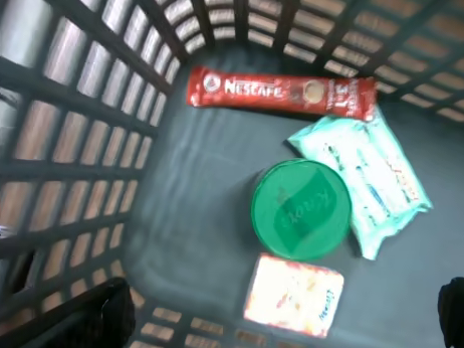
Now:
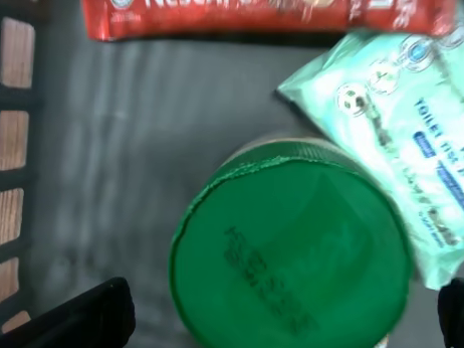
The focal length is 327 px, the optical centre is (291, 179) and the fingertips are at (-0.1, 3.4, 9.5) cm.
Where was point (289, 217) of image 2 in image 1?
[304, 184]
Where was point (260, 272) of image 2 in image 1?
[290, 207]
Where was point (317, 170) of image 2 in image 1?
[316, 166]
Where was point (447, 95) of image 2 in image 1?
[371, 148]
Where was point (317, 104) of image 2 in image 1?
[308, 148]
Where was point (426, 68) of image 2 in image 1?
[361, 135]
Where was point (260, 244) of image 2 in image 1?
[291, 195]
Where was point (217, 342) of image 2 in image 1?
[268, 240]
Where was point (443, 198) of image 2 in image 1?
[370, 200]
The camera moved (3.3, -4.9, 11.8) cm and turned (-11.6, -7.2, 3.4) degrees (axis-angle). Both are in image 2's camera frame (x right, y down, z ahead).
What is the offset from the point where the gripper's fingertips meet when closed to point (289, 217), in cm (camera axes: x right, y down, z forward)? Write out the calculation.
Same point in image 1: (304, 184)
Lens distortion: small
With the camera's turn undone = (304, 184) rotated by (11.6, 7.2, -3.4) degrees = (345, 115)
Disparity in y = 115 − 217 = -102 px
Pixels from centre = 115 − 179 = -64 px
Depth = (focal length × move down − pixels from centre × move ahead) ÷ disparity = (327 × (-4.9) − (-64) × 11.8) ÷ (-102) = (-1602.3 − (-755.2)) ÷ (-102) = -847.1 ÷ (-102) = 8.3 cm
Right of the camera = (x − centre x) × depth ÷ focal length = (289 − 291) × 8.3 ÷ 327 = -0.1 cm
Down from the camera = (y − centre y) × depth ÷ focal length = (217 − 179) × 8.3 ÷ 327 = 1.0 cm
Offset = (right, down, depth) − fingertips = (-0.1, 1.0, 8.3) − (-0.1, 3.4, 9.5) = (0.0, -2.4, -1.2) cm
Would the fingertips close on that exact spot? no
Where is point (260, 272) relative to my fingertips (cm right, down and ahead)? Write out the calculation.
Same point in image 1: (290, 207)
Lens distortion: small
With the camera's turn undone = (290, 207) rotated by (11.6, 7.2, -3.4) degrees = (331, 139)
Disparity in y = 139 − 272 = -133 px
Pixels from centre = 139 − 179 = -40 px
Depth = (focal length × move down − pixels from centre × move ahead) ÷ disparity = (327 × (-4.9) − (-40) × 11.8) ÷ (-133) = (-1602.3 − (-472)) ÷ (-133) = -1130.3 ÷ (-133) = 8.5 cm
Right of the camera = (x − centre x) × depth ÷ focal length = (260 − 291) × 8.5 ÷ 327 = -0.8 cm
Down from the camera = (y − centre y) × depth ÷ focal length = (272 − 179) × 8.5 ÷ 327 = 2.4 cm
Offset = (right, down, depth) − fingertips = (-0.8, 2.4, 8.5) − (-0.1, 3.4, 9.5) = (-0.7, -1.0, -1.0) cm
Would the fingertips close on that exact spot? maybe
